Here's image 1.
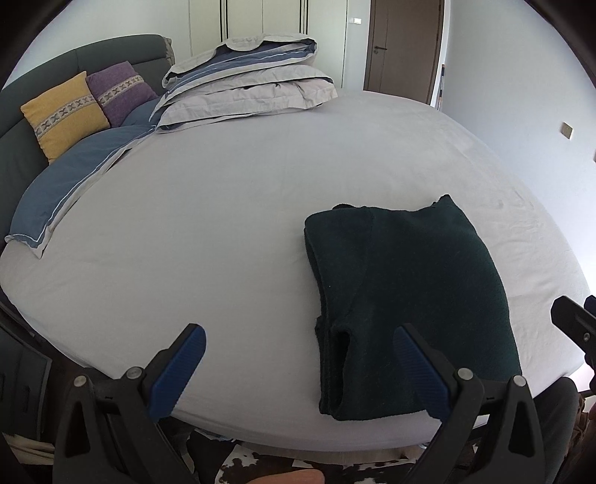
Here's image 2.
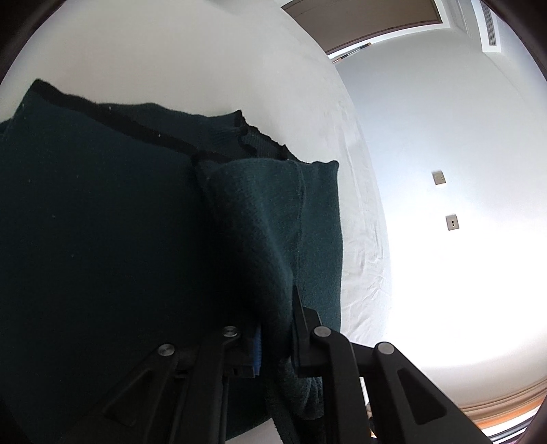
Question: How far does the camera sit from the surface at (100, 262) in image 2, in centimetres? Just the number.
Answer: 8.1

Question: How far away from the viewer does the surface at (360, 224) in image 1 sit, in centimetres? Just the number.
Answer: 29.8

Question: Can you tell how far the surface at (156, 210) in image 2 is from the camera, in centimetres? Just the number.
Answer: 11.3

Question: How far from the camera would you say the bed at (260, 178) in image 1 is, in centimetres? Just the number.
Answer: 40.7

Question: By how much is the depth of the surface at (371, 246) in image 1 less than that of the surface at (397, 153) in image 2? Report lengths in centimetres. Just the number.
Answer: 106.4

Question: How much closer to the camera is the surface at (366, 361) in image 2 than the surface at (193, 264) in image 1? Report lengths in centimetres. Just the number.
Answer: 21.2

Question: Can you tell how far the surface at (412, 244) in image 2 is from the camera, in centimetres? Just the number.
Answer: 120.6

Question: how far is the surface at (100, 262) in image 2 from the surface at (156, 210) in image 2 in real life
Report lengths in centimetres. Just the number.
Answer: 4.7

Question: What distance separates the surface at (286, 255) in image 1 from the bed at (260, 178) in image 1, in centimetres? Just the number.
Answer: 19.6

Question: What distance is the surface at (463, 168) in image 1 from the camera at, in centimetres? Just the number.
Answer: 49.0

